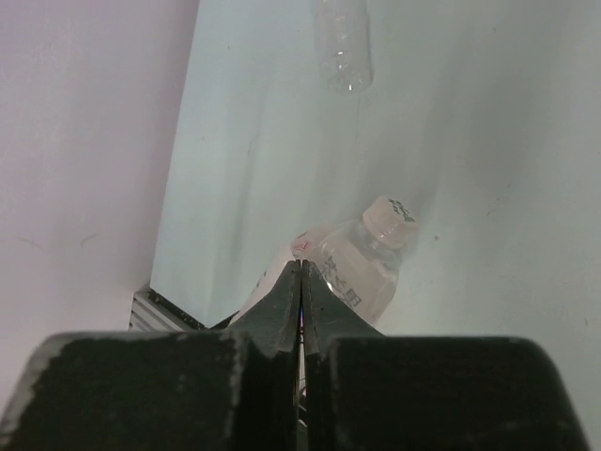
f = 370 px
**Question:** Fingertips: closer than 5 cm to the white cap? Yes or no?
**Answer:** No.

